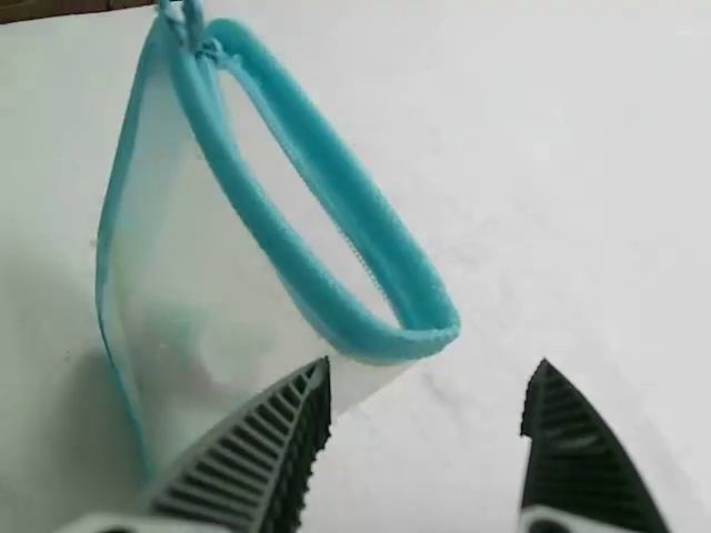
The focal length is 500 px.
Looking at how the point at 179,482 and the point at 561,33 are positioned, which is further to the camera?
the point at 561,33

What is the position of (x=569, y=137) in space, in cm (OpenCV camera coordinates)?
(18.5, -11.4, 43.8)

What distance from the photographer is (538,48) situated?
19.32 inches

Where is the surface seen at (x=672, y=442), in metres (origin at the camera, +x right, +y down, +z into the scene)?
(0.204, 0.112, 0.323)

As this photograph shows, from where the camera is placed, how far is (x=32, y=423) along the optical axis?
0.902 ft

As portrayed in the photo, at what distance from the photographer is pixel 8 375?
0.284 meters

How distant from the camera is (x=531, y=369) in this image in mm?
332

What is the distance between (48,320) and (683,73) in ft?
1.957

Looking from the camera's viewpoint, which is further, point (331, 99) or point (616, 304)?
point (331, 99)

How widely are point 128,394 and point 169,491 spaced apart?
22.9cm

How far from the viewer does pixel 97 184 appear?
0.350 metres

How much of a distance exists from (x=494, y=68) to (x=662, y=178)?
17.6 centimetres

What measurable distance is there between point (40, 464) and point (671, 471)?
369 mm

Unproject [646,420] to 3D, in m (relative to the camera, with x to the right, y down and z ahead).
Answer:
(0.188, 0.099, 0.327)

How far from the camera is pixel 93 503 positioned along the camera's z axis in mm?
262

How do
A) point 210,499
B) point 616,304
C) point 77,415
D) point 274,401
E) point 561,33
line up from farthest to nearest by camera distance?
point 561,33
point 616,304
point 77,415
point 274,401
point 210,499

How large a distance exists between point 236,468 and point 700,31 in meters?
0.673

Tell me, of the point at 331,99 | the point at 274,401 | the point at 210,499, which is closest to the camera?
the point at 210,499

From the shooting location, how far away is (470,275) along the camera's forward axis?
358 millimetres

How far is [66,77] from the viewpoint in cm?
39.1

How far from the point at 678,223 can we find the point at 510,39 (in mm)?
232

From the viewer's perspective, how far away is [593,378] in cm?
33.5

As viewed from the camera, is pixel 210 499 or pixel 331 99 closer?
pixel 210 499
